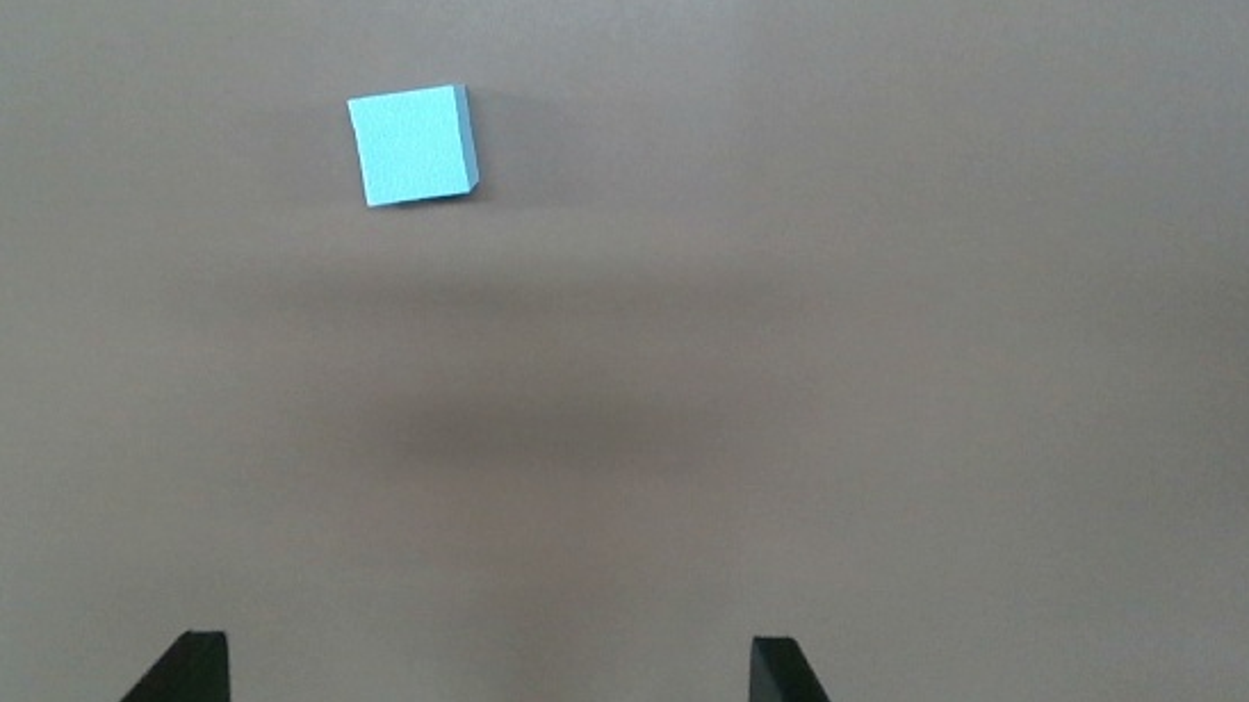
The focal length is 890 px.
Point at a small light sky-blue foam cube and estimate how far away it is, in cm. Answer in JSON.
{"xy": [413, 137], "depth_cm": 49.9}
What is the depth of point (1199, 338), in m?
0.581
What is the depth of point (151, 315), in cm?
58.1
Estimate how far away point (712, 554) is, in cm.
62.7
